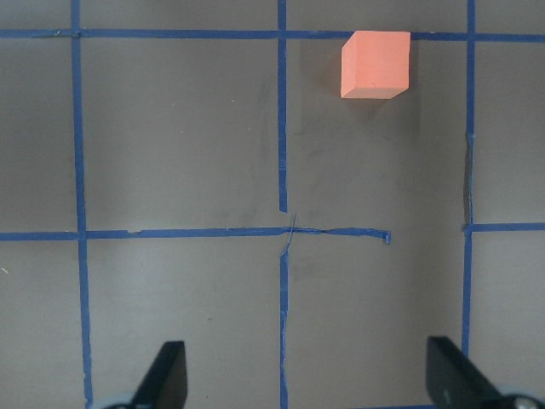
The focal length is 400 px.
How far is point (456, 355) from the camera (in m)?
0.128
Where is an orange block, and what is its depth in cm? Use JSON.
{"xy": [375, 55], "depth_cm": 42.6}
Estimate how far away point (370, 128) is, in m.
0.490
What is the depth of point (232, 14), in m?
0.470
